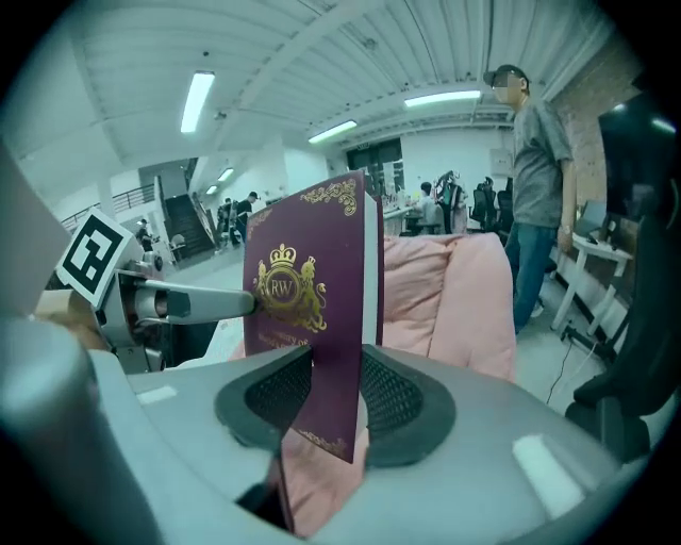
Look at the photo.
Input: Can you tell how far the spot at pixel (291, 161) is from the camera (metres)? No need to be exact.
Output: 3.2
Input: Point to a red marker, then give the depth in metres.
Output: not visible
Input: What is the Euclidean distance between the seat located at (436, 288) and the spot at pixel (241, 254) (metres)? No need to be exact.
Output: 4.2
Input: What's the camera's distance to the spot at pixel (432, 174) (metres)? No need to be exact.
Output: 3.4
